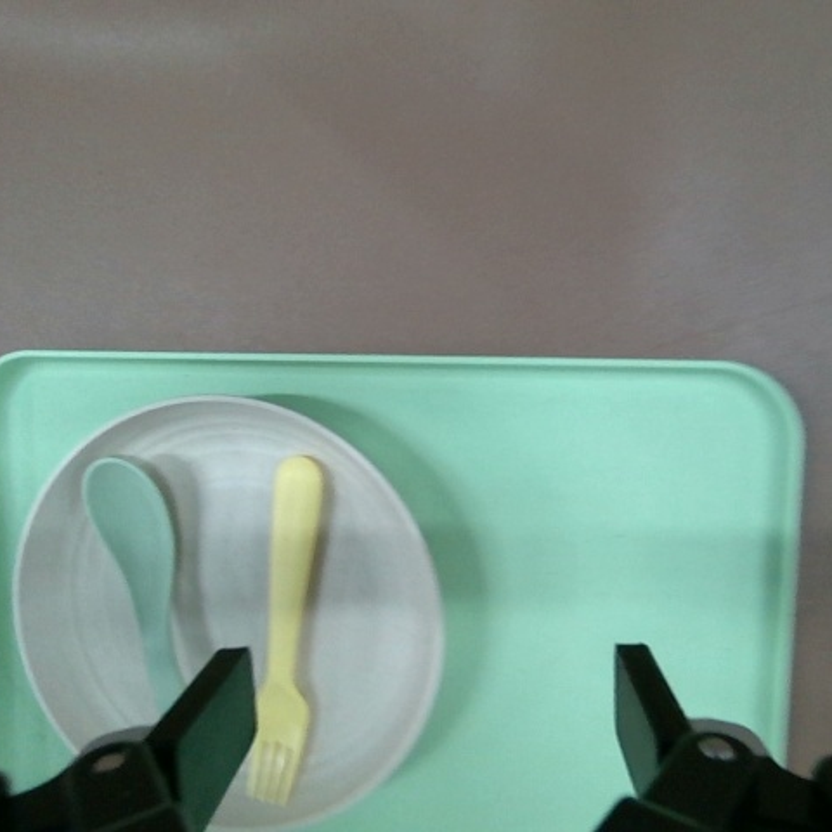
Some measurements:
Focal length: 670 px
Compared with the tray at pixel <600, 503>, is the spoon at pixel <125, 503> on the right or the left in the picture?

left

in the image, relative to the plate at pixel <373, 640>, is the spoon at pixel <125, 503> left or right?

left

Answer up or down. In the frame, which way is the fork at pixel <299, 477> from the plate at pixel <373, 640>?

up

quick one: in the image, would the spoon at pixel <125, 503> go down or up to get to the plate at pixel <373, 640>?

down

